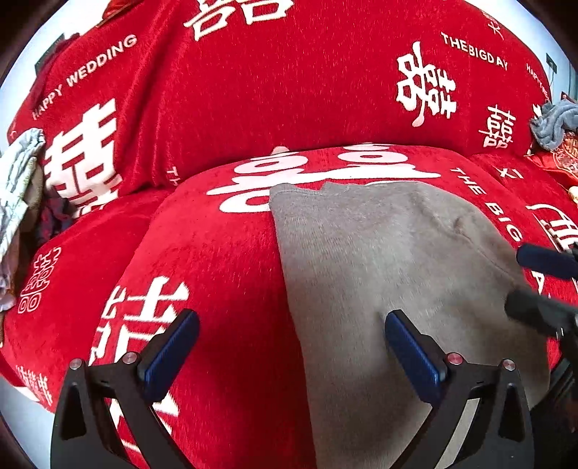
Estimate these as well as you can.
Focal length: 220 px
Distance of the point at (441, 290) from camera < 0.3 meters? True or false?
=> true
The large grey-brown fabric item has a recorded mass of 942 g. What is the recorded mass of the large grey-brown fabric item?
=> 942 g
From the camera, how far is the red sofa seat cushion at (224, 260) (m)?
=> 0.225
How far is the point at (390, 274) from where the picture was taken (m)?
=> 0.140
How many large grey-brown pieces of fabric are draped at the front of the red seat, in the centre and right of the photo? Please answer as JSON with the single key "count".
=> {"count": 1}
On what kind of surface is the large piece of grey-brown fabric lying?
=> It is lying on red upholstery printed with white Chinese characters.
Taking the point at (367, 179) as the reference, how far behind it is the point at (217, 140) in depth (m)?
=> 0.084
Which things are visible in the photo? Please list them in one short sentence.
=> The photo shows a red sofa with white lettering, a large grey-brown cloth item, other bunched fabrics at the sides, and black gripper parts with blue pads.
